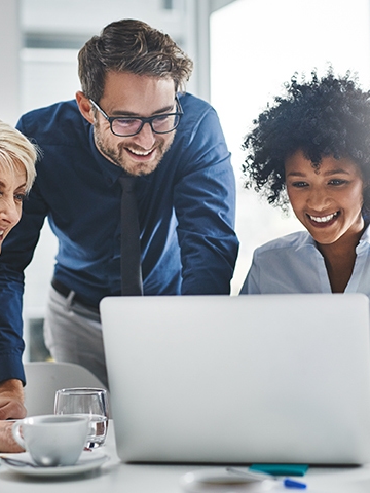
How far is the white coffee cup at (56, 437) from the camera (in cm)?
100.5
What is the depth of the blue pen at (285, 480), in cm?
94.7
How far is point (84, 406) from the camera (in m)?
1.21
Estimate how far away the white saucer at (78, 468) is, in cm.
99.9
